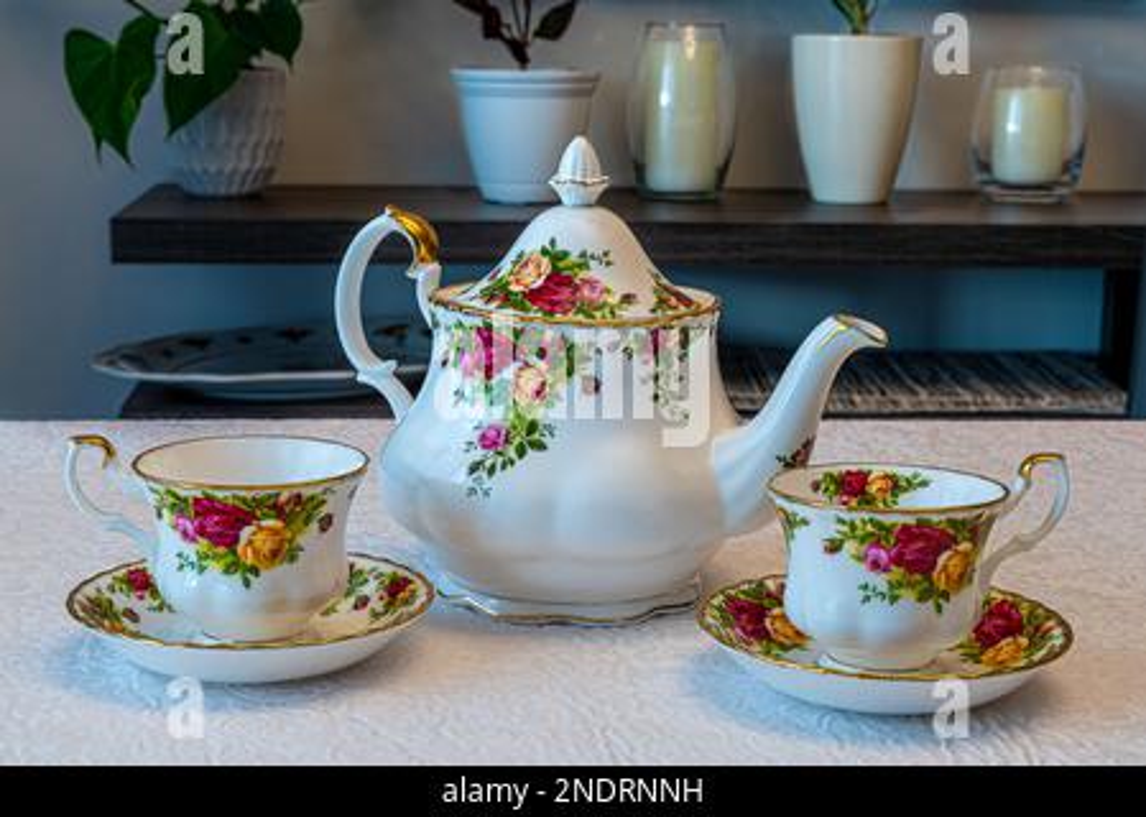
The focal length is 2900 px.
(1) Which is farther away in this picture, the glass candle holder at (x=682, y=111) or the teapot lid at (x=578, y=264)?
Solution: I think the glass candle holder.
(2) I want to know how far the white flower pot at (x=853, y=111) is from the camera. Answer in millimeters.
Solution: Maybe 2322 millimeters.
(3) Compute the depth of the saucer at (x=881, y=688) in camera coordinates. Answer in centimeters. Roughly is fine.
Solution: It's about 105 centimeters away.
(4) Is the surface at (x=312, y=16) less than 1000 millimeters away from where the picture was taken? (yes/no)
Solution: No.
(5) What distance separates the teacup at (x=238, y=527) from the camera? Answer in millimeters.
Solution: I'd say 1107 millimeters.
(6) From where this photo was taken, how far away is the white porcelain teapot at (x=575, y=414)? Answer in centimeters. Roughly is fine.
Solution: Maybe 117 centimeters.
